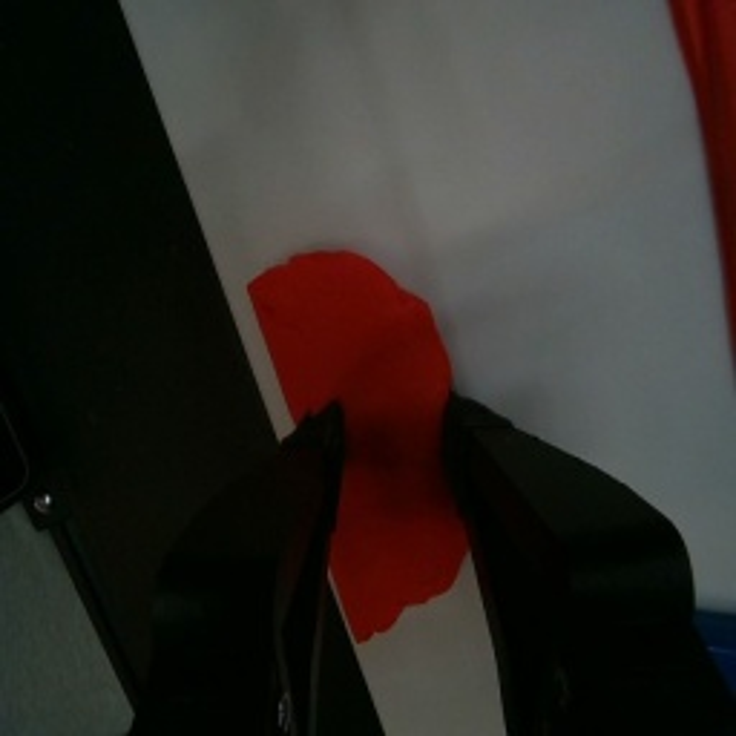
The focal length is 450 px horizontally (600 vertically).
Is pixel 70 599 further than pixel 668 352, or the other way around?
pixel 70 599

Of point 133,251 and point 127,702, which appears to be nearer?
point 133,251

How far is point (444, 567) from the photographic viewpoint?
0.458ft

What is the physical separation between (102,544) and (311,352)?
11.3 centimetres

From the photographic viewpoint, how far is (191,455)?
0.160 meters

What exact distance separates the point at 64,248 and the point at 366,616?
13.6 cm

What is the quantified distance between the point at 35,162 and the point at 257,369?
8.8 cm

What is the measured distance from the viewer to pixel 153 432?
0.160 meters

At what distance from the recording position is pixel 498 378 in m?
0.137

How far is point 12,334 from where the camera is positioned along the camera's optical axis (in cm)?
16.0

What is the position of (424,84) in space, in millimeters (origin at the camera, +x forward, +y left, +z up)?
(123, -15, 57)

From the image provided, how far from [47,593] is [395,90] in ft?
0.653

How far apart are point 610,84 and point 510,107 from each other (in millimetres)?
25

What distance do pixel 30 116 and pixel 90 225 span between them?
3.0 centimetres

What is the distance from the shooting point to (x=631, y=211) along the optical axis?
12.1 cm

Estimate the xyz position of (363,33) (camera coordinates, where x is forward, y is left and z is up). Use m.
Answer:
(0.122, 0.002, 0.068)

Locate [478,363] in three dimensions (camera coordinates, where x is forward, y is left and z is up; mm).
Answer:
(136, -33, 0)

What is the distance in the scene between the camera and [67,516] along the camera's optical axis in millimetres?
174

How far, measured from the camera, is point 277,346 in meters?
0.132

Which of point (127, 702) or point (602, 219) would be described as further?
point (127, 702)

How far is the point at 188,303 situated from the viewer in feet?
0.483
